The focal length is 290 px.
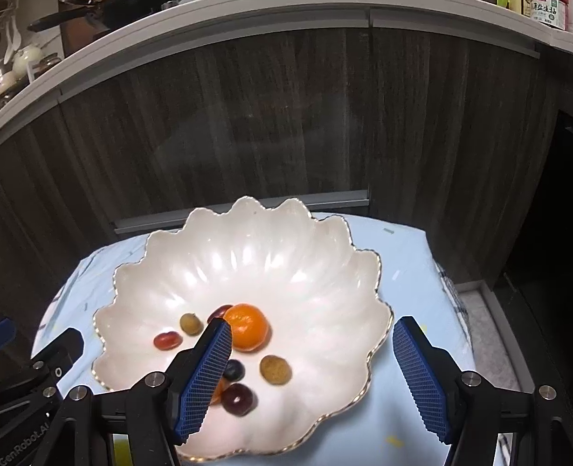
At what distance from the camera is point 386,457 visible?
6.65 inches

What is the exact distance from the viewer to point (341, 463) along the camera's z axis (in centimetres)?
17.3

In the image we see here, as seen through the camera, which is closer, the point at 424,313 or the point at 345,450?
the point at 345,450

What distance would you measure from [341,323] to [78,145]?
0.601 m

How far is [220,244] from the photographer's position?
351 millimetres

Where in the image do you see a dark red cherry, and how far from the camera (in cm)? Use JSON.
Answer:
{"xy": [238, 398], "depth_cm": 20.8}

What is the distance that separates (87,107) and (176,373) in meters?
0.570

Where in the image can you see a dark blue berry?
(233,370)

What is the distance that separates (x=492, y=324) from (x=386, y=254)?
2.247 ft

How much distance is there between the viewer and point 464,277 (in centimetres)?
72.2

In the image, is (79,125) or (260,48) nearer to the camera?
(260,48)

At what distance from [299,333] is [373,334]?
0.294 feet

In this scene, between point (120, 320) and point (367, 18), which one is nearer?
point (120, 320)

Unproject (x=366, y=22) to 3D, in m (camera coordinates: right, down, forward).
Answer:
(0.114, -0.326, 0.344)

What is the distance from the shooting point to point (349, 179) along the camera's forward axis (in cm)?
53.4

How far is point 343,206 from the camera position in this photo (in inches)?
22.19

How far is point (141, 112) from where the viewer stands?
44.1 centimetres

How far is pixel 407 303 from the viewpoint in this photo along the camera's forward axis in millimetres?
277

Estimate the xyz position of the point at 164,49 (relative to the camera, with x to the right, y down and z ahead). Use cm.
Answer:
(-20.6, -29.9, 37.0)
